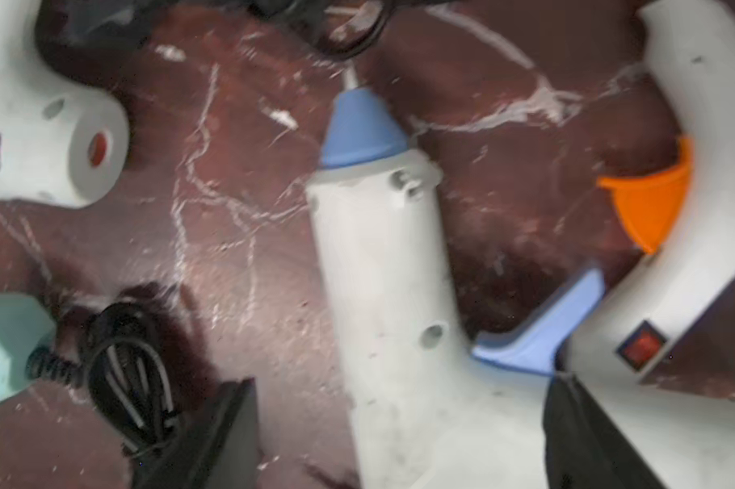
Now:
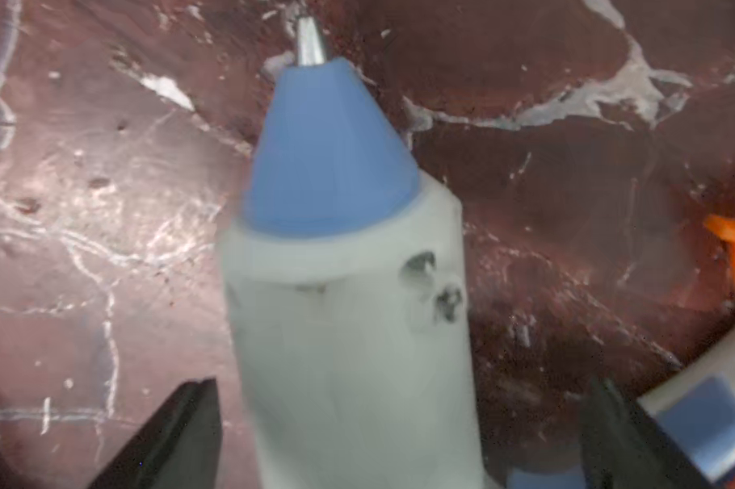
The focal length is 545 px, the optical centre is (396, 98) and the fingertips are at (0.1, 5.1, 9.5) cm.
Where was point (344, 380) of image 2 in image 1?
[364, 234]
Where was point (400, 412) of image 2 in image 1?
[393, 253]
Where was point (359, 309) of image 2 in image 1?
[370, 196]
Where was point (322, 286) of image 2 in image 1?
[351, 184]
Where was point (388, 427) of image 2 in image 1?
[387, 260]
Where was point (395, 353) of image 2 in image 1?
[387, 217]
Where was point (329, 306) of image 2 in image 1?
[355, 193]
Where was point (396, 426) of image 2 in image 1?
[392, 261]
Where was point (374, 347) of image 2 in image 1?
[377, 215]
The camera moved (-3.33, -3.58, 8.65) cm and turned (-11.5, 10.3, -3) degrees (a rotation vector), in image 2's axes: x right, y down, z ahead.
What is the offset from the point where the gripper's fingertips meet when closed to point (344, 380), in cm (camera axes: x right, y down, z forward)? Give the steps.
Match in image 1: (364, 234)
Lens distortion: small
Without the rotation = (364, 234) rotated by (11.5, -10.3, 3) degrees = (261, 119)
Disparity in y = 119 - 380 = -261 px
Pixels from centre = 119 - 98 = 21 px
Depth = (focal length · move down - pixels from centre · move ahead) / disparity = (545 · (-3.58) - 21 · 8.65) / (-261) = (-1951.1 - 181.65) / (-261) = -2132.75 / (-261) = 8.2 cm
Right of the camera ≈ -0.8 cm
Down from the camera ≈ 3.9 cm
From the fingertips = (right, down, depth) - fingertips = (-0.8, 3.9, 8.2) - (0.1, 5.1, 9.5) = (-0.9, -1.2, -1.3) cm
Between the fingers? maybe
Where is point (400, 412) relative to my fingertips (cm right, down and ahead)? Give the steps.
Match in image 1: (393, 253)
Lens distortion: small
Without the rotation = (393, 253) rotated by (11.5, -10.3, 3) degrees = (290, 138)
Disparity in y = 138 - 412 = -274 px
Pixels from centre = 138 - 98 = 40 px
Depth = (focal length · move down - pixels from centre · move ahead) / disparity = (545 · (-3.58) - 40 · 8.65) / (-274) = (-1951.1 - 346) / (-274) = -2297.1 / (-274) = 8.4 cm
Right of the camera ≈ 0.1 cm
Down from the camera ≈ 4.5 cm
From the fingertips = (right, down, depth) - fingertips = (0.1, 4.5, 8.4) - (0.1, 5.1, 9.5) = (0.0, -0.6, -1.1) cm
Between the fingers? yes
